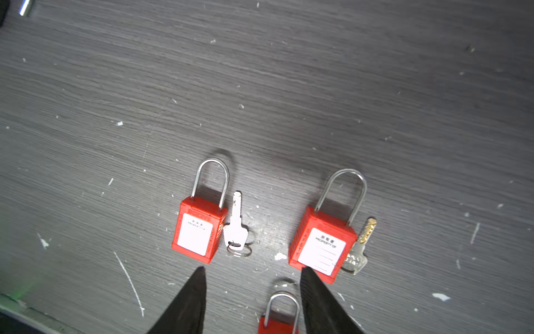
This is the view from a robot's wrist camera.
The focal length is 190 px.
[request] Which direction, right or left from the camera's perspective, does the brass-tipped key seen at <359, 248> travel if someone pushes it directly away from the silver key seen at <236, 228>?
[reply] Right
[request] If someone wants to set a spoon beside the brass-tipped key seen at <359, 248> on the same side as the gripper, which side, left or right, in the camera's view should they use?
[reply] Left
